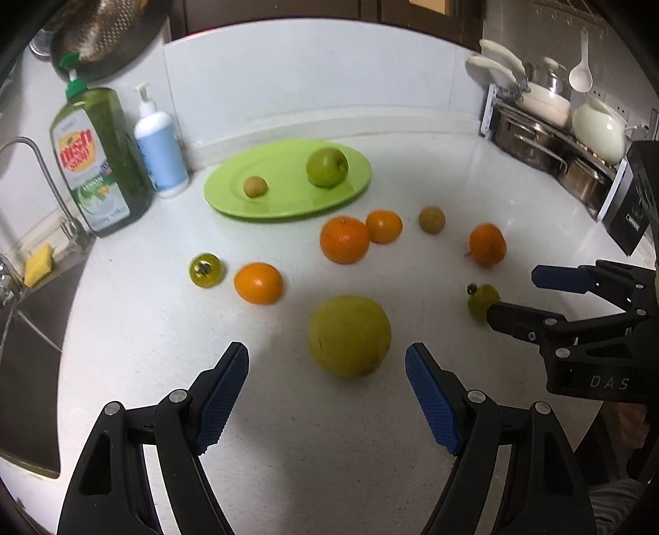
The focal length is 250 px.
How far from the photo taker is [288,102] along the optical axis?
361 mm

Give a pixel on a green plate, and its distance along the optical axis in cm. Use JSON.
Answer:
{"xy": [358, 181], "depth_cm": 28.0}

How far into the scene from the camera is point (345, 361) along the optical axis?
0.421ft

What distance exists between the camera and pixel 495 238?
191mm

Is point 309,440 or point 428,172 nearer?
point 309,440

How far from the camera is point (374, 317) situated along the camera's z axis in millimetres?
135

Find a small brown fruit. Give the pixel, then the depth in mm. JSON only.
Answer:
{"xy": [255, 187], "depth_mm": 274}

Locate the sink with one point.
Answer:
(24, 329)

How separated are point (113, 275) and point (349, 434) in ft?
0.97

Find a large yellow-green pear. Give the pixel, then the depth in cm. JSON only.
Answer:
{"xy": [349, 336], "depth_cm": 12.8}

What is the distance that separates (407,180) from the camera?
319mm

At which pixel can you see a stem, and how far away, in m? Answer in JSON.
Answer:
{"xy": [471, 289], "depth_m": 0.176}

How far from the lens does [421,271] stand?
0.694 ft

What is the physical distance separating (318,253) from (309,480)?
18.2 centimetres

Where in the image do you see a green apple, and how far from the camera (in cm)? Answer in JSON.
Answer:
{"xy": [327, 168], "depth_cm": 26.5}

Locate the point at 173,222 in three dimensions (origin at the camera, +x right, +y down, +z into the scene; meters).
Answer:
(-0.198, -0.075, 0.278)

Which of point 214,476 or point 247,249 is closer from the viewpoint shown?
point 214,476

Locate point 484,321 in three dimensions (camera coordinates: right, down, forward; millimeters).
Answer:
(129, 34, 176)

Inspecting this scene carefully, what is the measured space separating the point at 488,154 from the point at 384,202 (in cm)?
37.9

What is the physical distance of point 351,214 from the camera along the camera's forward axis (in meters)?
0.27

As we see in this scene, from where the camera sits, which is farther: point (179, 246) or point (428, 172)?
point (428, 172)

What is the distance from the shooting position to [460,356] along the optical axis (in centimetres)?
15.9

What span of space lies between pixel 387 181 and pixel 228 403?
1.046 ft
